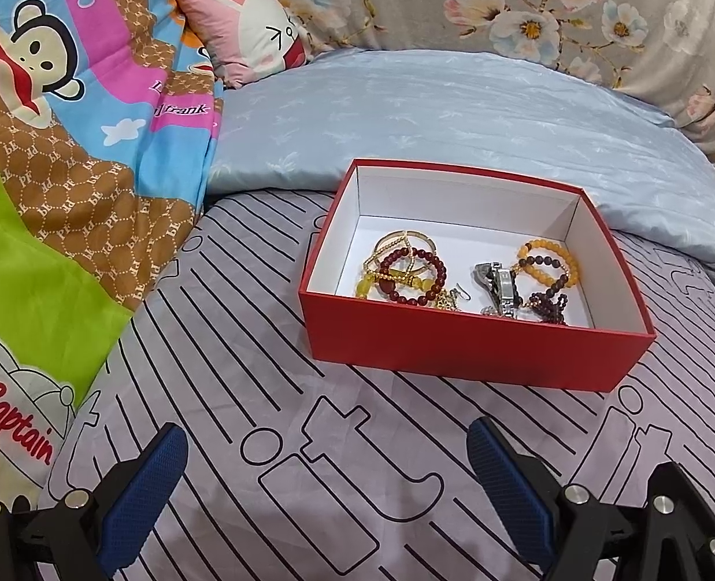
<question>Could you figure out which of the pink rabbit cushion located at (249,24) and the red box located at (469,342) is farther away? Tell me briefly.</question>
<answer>Looks like the pink rabbit cushion.</answer>
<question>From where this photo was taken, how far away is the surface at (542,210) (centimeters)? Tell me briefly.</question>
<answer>The surface at (542,210) sits about 31.2 centimetres away.</answer>
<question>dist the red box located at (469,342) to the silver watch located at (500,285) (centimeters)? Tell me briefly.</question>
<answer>My estimate is 8.9 centimetres.</answer>
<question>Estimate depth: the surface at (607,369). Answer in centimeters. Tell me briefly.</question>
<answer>18.9 centimetres or so.</answer>
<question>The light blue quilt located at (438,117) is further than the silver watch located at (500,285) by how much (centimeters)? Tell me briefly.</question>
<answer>The light blue quilt located at (438,117) sits 22.7 centimetres further back.</answer>
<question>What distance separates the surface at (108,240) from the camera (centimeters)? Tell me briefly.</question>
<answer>32.4 centimetres from the camera.</answer>
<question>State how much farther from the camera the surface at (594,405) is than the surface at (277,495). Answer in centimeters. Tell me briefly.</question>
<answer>Approximately 2.9 centimetres.</answer>
